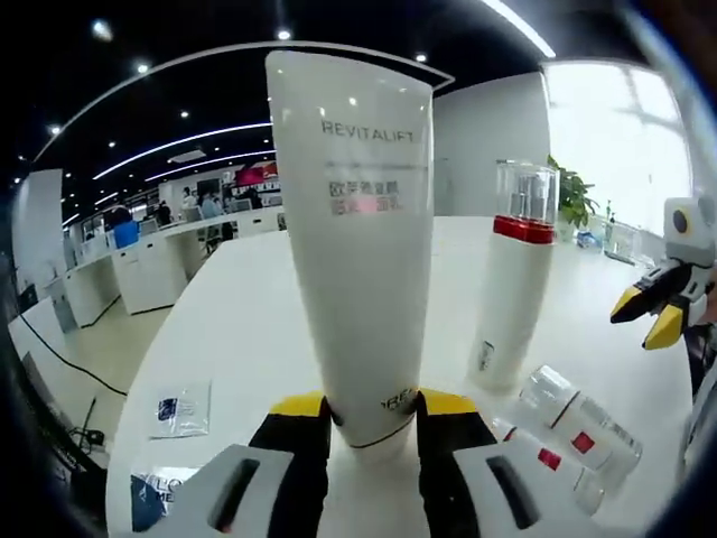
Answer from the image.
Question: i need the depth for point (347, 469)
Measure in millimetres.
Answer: 106 millimetres from the camera.

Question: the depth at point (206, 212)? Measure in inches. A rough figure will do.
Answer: Approximately 100 inches.

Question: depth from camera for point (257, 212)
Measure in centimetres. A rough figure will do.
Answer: 202 centimetres, roughly.

